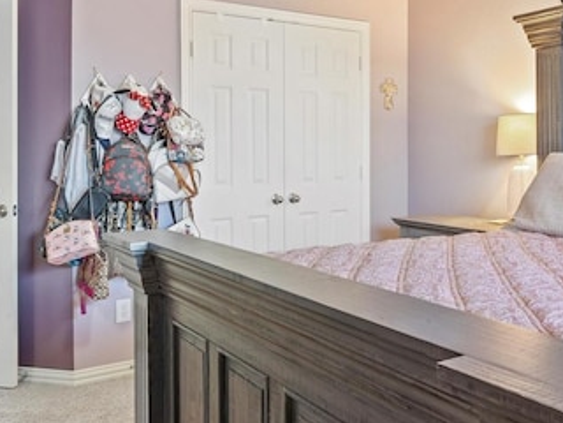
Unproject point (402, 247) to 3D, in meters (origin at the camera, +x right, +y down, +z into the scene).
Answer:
(0.41, 0.12, 2.21)

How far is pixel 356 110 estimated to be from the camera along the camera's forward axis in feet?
14.4

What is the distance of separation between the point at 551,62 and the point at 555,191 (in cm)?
103

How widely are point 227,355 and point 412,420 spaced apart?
728mm

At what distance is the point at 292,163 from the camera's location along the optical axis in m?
4.16

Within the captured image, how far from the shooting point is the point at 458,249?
2213 mm

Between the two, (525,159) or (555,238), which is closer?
(555,238)

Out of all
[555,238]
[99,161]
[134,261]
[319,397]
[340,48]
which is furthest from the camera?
[340,48]

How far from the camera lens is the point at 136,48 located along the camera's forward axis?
359cm

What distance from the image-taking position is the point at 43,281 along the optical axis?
3.55 m

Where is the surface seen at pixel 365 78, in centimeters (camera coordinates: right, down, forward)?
(58, -92, 441)

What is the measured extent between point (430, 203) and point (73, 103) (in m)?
2.43

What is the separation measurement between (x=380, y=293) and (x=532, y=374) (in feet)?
1.55

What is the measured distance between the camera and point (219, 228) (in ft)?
12.8

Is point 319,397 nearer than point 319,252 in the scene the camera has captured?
Yes

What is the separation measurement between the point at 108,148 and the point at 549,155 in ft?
7.34

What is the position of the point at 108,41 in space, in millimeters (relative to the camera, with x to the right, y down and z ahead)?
(-937, -926, 3508)

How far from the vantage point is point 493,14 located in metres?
3.89

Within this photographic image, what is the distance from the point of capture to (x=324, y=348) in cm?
122

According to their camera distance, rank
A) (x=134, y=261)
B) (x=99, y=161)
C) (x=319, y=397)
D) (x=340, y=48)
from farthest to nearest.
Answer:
(x=340, y=48) → (x=99, y=161) → (x=134, y=261) → (x=319, y=397)

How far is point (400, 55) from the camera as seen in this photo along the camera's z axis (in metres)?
4.57

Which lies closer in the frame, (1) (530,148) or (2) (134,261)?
(2) (134,261)

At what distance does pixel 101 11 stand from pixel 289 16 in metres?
1.18
